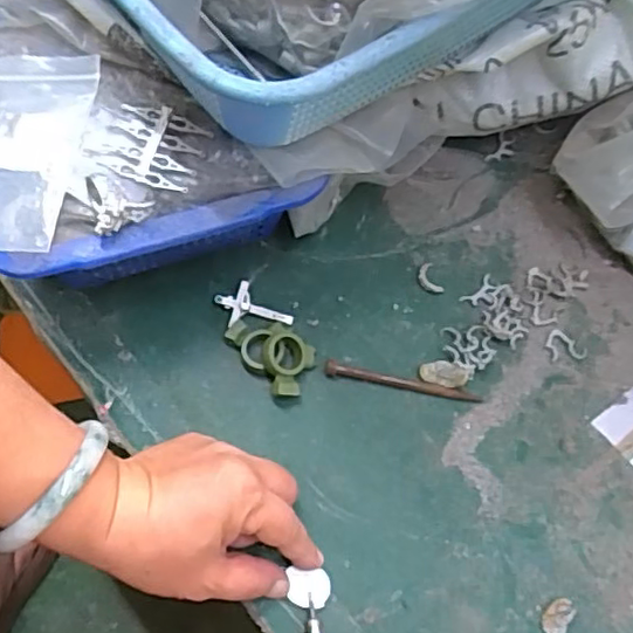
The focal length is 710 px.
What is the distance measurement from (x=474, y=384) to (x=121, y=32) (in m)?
0.286

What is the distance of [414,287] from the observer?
18.02 inches

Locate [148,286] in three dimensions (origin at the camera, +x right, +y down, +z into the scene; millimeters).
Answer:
(-108, -20, 455)

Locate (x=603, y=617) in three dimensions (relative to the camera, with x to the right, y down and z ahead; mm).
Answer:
(150, 158, 372)

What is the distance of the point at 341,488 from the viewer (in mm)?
400

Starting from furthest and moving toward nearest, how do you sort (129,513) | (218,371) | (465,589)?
(218,371)
(465,589)
(129,513)

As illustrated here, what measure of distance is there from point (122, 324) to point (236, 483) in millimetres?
155

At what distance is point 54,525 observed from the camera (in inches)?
11.71

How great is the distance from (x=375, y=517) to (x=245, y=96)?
23.3 centimetres

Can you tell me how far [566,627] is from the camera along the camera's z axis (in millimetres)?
367

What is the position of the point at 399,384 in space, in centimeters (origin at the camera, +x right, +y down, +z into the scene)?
(5.0, 4.1, 42.5)

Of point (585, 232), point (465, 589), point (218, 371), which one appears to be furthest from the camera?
point (585, 232)

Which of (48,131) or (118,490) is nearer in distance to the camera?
(118,490)

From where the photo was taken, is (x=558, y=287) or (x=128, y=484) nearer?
(x=128, y=484)

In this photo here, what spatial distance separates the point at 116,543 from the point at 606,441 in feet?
0.917

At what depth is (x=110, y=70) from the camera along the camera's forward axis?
15.94 inches

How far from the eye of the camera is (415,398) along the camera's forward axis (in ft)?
1.391

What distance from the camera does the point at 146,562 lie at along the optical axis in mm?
319

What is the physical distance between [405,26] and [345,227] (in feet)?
0.552

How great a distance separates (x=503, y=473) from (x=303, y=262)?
0.589ft

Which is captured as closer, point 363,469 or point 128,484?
point 128,484

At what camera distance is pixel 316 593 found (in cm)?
37.1

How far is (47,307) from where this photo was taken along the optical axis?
44.0 centimetres
